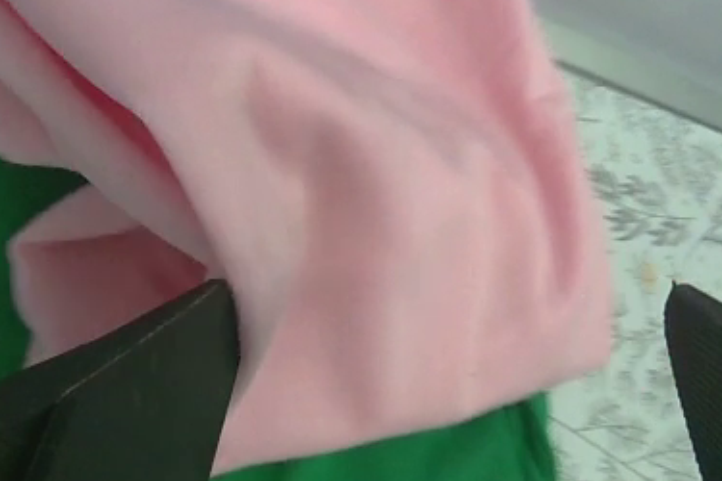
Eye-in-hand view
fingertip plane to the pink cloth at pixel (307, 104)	2.5 inches
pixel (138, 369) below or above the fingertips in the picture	below
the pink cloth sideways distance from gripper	1.5 inches to the left
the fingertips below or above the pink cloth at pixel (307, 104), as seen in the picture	below
